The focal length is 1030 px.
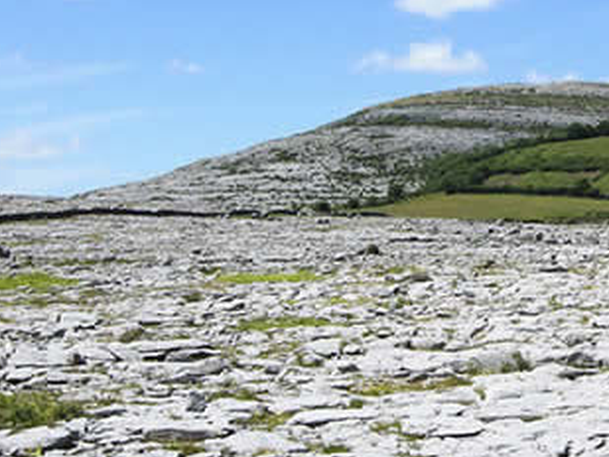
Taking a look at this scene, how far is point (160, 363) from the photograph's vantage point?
18734 mm

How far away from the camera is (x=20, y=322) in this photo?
24.4 metres

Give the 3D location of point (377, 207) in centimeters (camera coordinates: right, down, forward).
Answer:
(554, -149, 7617)

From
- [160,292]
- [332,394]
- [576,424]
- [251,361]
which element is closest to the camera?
[576,424]

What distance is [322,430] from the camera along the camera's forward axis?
43.8 ft

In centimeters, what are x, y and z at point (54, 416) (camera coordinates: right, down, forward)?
(-328, 257, 1476)

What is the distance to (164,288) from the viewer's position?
3051cm

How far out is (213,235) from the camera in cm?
5169

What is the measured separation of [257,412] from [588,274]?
17600 millimetres

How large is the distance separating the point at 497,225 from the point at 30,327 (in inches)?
1487

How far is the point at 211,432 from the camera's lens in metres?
13.5

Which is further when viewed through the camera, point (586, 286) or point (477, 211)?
point (477, 211)

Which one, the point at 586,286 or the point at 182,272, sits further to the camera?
the point at 182,272

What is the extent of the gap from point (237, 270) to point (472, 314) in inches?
531

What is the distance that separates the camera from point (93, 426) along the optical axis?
14.2m

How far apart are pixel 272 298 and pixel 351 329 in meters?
5.89

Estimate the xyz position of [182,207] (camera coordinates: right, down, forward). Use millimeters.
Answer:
(-8351, -1401, 77136)

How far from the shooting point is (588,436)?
11724mm

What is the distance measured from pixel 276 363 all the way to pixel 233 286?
39.6ft

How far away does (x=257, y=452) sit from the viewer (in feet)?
41.0

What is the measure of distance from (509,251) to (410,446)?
2809 centimetres

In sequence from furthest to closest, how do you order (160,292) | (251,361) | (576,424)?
(160,292) → (251,361) → (576,424)

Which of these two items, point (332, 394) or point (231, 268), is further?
point (231, 268)
